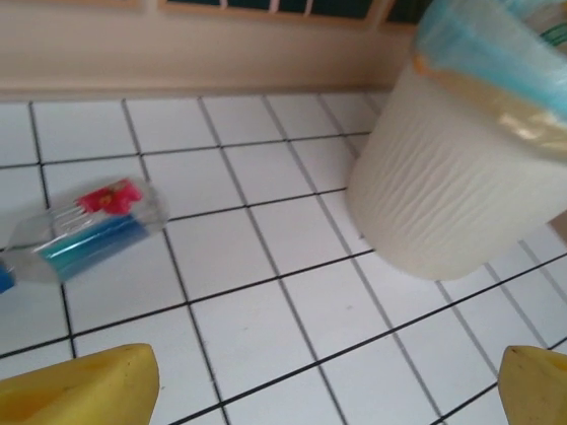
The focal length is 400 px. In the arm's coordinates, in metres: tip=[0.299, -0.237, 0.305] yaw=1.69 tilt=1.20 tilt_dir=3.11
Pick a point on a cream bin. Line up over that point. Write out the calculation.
Cream bin: pixel (456, 175)
Where the gripper would land: below the picture
Offset right in the picture ≈ 0.171 m
Offset up in the picture ≈ 0.232 m
Picture right, in the arm's axes = (cos(yaw), sin(yaw)) = (cos(1.69), sin(1.69)) = (-0.119, 0.993)
Picture up, in the arm's axes = (-sin(yaw), cos(yaw)) = (-0.993, -0.119)
Move = offset right · picture right + offset up · picture up = 0.171 · (-0.119, 0.993) + 0.232 · (-0.993, -0.119) = (-0.251, 0.142) m
Goal = tip + move = (0.299, -0.237) + (-0.251, 0.142) = (0.048, -0.095) m
Distance to move = √((-0.251)² + 0.142²) = 0.288 m
Lined up to begin with (within 0.02 m)? 0.288 ≥ 0.02, so no
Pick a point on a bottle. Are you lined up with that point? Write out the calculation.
Bottle: pixel (92, 227)
Where the gripper would land: below the picture
Offset right in the picture ≈ -0.131 m
Offset up in the picture ≈ 0.193 m
Picture right, in the arm's axes = (cos(yaw), sin(yaw)) = (cos(1.69), sin(1.69)) = (-0.119, 0.993)
Picture up, in the arm's axes = (-sin(yaw), cos(yaw)) = (-0.993, -0.119)
Move = offset right · picture right + offset up · picture up = -0.131 · (-0.119, 0.993) + 0.193 · (-0.993, -0.119) = (-0.176, -0.153) m
Goal = tip + move = (0.299, -0.237) + (-0.176, -0.153) = (0.123, -0.390) m
Distance to move = √((-0.176)² + (-0.153)²) = 0.233 m
Lined up (within 0.02 m)? 0.233 ≥ 0.02, so no
